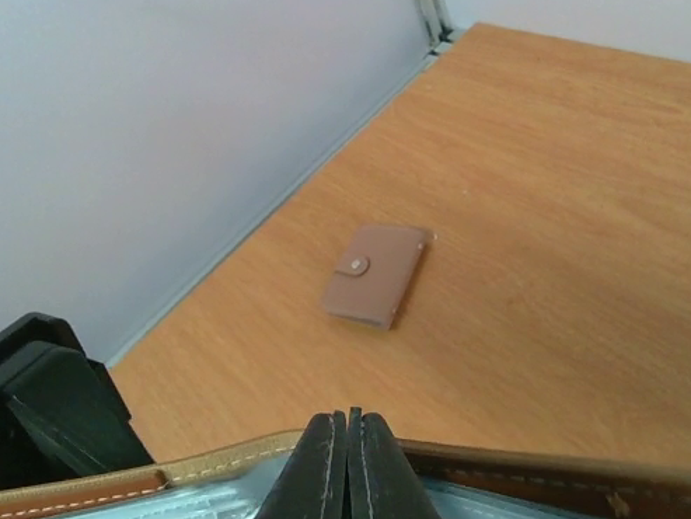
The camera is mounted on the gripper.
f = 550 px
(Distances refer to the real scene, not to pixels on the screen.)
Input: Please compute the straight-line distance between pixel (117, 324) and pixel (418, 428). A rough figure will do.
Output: About 42 cm apart.
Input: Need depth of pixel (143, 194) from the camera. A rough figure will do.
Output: Estimated at 63 cm.
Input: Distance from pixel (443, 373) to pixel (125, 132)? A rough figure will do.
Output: ~41 cm
